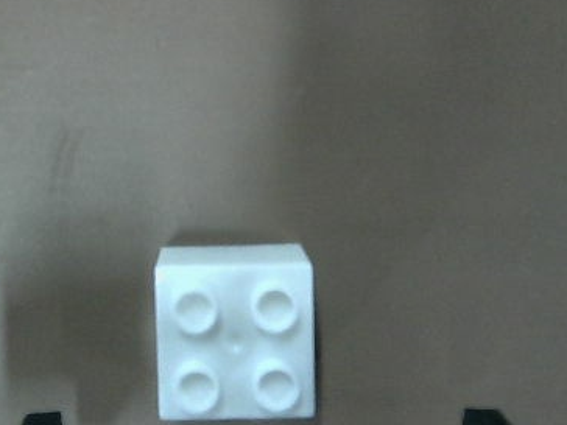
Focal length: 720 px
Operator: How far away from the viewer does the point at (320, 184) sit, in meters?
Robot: 0.168 m
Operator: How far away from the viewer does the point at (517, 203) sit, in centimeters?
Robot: 17.3 cm
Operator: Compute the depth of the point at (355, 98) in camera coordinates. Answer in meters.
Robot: 0.166 m
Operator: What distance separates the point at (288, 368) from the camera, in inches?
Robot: 5.9 in
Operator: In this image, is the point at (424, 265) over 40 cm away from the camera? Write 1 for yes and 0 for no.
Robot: 0
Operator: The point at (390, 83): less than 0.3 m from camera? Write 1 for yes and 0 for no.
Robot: 1
